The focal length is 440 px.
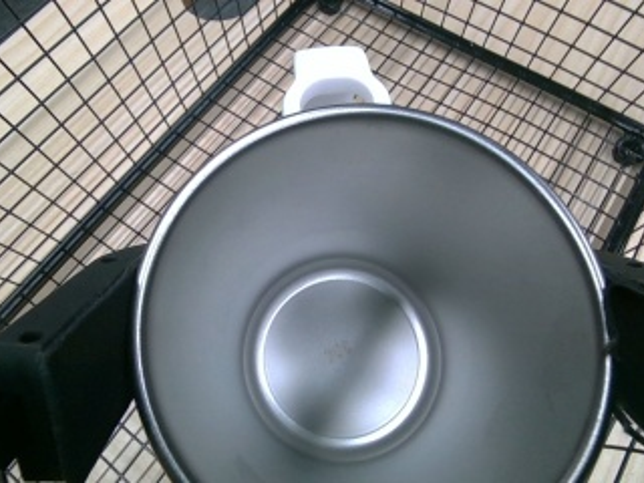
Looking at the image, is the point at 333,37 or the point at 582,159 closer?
the point at 582,159

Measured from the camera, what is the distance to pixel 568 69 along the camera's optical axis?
23.1 centimetres

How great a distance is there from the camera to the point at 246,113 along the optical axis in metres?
0.229

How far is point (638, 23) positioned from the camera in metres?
0.247

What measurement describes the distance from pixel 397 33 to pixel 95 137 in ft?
0.570

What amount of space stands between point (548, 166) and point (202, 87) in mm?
183

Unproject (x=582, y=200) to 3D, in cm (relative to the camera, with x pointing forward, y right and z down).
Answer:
(20.6, 12.4, -2.0)

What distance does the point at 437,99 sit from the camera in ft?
0.752

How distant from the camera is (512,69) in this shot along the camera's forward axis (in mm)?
231

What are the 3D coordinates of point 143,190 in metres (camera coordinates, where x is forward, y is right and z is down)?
(0.213, -0.087, -0.025)

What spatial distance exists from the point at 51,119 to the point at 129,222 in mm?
82

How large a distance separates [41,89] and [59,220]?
8.5cm

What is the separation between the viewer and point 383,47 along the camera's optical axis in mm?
243

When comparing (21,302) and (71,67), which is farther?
(71,67)

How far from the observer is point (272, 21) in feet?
0.816

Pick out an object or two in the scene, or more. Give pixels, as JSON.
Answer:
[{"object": "steel cup", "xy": [369, 302]}]

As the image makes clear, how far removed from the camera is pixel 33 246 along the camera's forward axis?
0.205m
